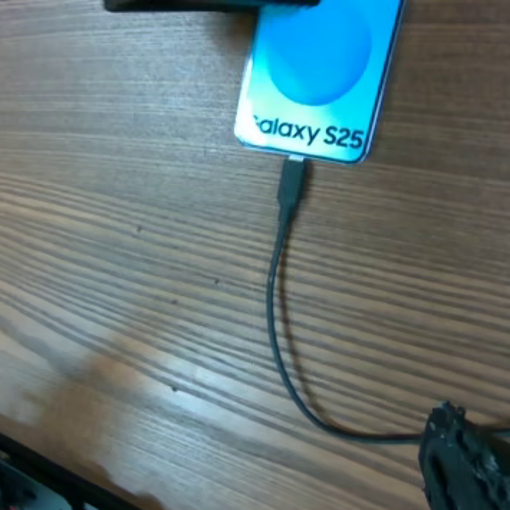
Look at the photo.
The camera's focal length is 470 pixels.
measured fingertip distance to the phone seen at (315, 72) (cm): 20
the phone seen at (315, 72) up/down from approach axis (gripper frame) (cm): 6 up
